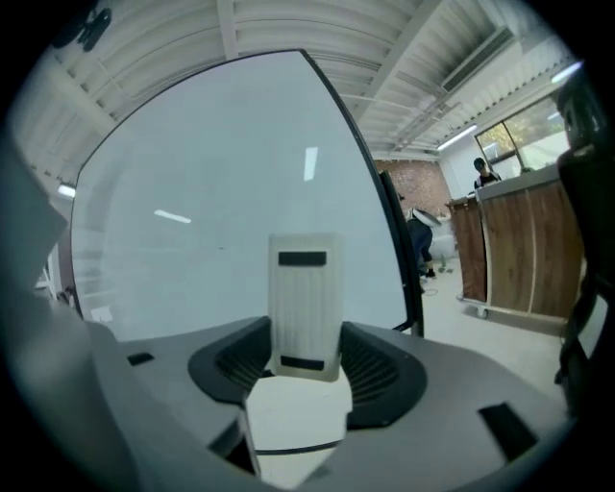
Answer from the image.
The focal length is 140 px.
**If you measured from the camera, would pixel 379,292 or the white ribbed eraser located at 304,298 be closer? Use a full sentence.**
From the camera's viewpoint, the closer of pixel 379,292 and the white ribbed eraser located at 304,298 is the white ribbed eraser located at 304,298.

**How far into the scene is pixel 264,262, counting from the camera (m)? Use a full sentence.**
In this image, the depth of pixel 264,262 is roughly 0.238 m.

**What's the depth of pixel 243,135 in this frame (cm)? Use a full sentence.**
From the viewpoint of this photo, pixel 243,135 is 24.2 cm away.

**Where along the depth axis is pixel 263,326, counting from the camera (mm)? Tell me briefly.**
The range from the camera to pixel 263,326 is 92 mm.

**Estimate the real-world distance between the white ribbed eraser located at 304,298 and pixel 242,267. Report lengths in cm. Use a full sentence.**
Pixel 242,267 lies at a distance from the white ribbed eraser located at 304,298 of about 17.4 cm.

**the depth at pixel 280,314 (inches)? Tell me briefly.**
Pixel 280,314 lies at roughly 3.9 in from the camera.

